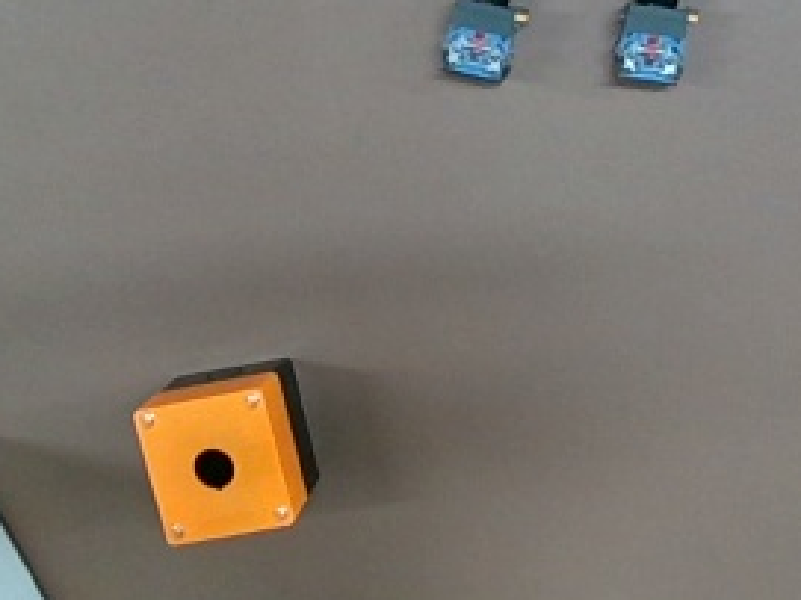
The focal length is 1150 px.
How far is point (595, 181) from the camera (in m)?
0.642
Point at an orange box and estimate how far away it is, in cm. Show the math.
Position in the image: (226, 444)
Endpoints: (208, 374), (246, 532)
Span in the image = sqrt((246 - 208)^2 + (532 - 374)^2) = 163 px
Actual span: about 8.8 cm
Distance = focal length * actual span / span in the image = 1150 * 8.8 / 163 = 62.1 cm
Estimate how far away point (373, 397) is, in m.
0.669
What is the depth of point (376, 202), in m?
0.649
